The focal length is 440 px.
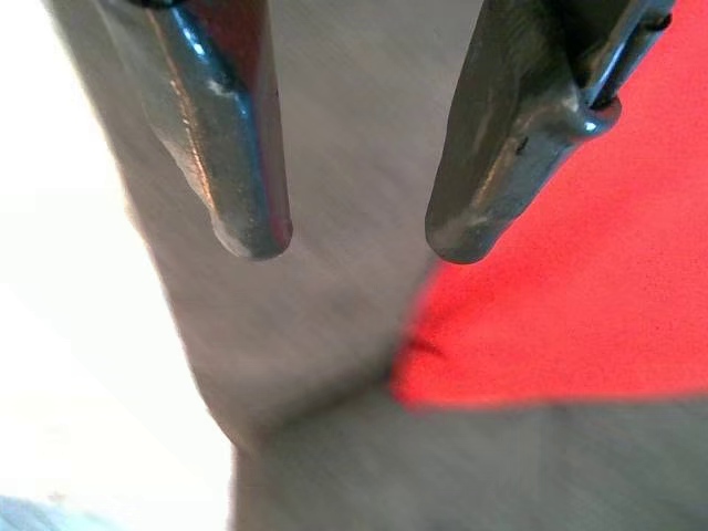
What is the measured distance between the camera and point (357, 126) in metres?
0.26

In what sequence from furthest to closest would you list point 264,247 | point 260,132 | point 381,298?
point 381,298, point 264,247, point 260,132

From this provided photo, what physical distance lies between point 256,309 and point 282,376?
0.351 ft

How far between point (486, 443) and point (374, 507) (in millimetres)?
120

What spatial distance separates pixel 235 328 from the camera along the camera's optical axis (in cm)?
37.5

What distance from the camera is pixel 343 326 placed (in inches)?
15.65

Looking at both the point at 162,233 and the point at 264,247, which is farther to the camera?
the point at 162,233

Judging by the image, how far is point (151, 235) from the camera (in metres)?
0.31

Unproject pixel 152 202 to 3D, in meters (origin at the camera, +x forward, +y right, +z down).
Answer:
(0.286, -0.135, -0.041)

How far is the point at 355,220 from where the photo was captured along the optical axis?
0.31 m

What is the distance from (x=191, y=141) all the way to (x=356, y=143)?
217mm

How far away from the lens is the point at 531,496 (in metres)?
0.41

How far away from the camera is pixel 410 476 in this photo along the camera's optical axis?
0.39 metres

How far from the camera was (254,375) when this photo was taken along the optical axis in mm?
433

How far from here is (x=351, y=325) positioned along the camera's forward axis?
39.9 cm

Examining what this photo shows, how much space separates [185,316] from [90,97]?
194 millimetres

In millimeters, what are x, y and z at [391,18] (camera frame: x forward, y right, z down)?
(224, 18, -128)

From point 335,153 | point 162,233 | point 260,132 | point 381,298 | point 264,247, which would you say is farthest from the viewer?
point 381,298

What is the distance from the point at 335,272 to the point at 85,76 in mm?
204

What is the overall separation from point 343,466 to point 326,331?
0.404 ft

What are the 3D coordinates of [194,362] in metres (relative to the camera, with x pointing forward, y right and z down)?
(0.437, -0.164, 0.099)

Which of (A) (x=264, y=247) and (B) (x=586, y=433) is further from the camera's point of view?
(B) (x=586, y=433)

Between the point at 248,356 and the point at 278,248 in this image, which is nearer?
the point at 278,248
